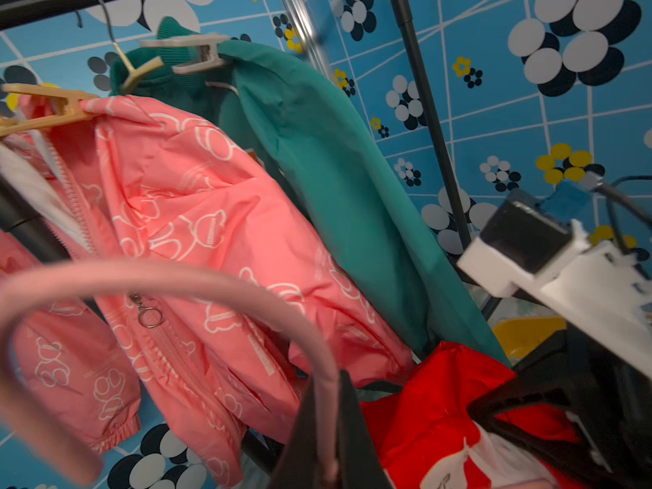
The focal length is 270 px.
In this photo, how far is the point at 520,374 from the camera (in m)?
0.16

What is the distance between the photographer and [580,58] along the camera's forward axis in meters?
0.38

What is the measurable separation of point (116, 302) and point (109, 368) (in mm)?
203

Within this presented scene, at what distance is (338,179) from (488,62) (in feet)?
1.40

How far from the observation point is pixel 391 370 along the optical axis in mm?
294

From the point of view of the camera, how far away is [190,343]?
300 millimetres

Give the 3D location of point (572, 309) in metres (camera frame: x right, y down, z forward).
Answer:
(0.107, 0.026, 0.121)

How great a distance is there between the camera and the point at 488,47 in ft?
1.45

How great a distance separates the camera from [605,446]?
13.0 centimetres

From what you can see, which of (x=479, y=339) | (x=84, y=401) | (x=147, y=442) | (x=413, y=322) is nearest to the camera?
(x=479, y=339)

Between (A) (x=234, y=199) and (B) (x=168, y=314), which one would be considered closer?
(A) (x=234, y=199)

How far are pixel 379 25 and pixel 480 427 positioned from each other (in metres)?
0.63

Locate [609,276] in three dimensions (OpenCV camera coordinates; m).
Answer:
(0.127, 0.013, 0.124)

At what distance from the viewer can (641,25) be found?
32.5 cm

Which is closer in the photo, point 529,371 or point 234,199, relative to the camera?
point 529,371

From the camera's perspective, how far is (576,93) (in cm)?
40.6

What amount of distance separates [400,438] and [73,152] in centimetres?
30.9
